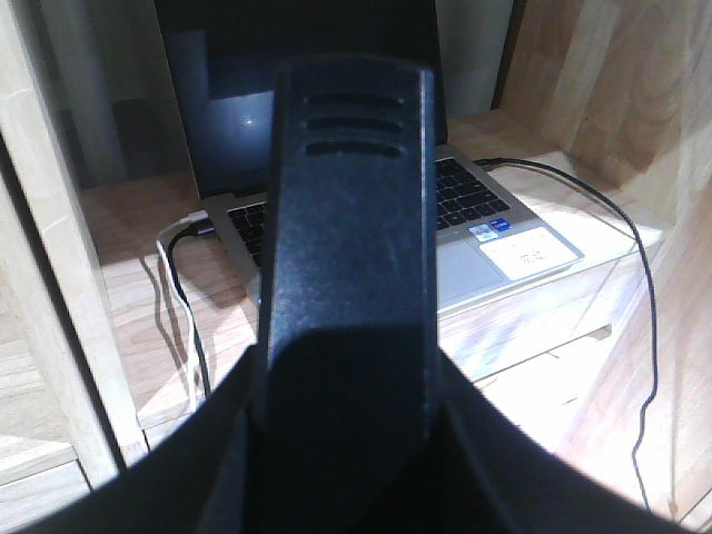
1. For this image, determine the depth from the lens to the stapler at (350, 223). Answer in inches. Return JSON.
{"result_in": 3.7}
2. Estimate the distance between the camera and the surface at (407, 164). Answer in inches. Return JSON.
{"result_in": 3.8}
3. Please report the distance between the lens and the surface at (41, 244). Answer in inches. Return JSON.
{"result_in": 11.2}
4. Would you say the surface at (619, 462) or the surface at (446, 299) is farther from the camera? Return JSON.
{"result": "surface at (619, 462)"}
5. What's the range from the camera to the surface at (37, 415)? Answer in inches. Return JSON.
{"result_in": 13.4}
